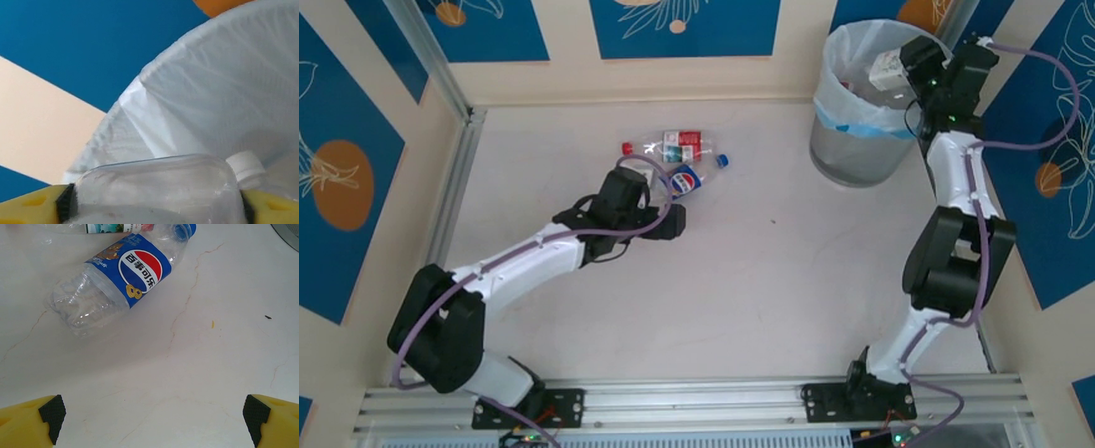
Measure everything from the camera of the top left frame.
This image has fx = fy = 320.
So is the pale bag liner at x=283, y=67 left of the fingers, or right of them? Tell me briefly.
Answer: Right for the pale bag liner at x=283, y=67.
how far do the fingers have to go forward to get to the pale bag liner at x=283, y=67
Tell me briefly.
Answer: About 0.109 m.
